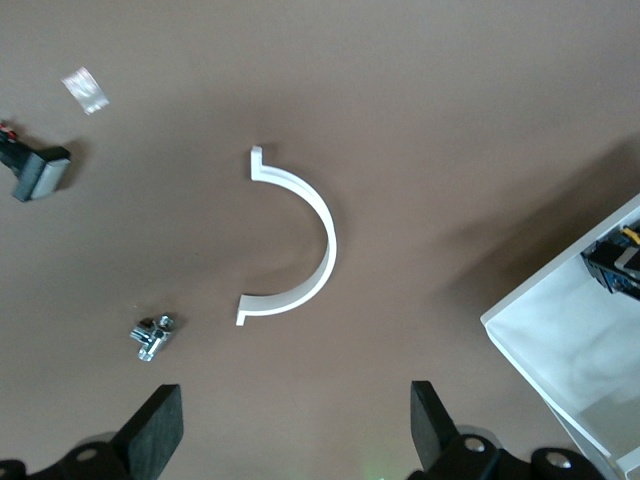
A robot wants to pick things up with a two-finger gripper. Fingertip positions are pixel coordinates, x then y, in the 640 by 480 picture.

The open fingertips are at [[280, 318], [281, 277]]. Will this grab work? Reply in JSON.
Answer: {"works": true}

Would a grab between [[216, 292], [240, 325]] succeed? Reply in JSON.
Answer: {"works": false, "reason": "slips"}

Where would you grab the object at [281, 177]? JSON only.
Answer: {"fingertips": [[315, 248], [344, 252]]}

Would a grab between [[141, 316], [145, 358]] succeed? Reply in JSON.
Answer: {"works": true}

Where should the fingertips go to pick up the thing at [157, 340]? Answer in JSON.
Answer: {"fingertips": [[124, 325], [176, 343]]}

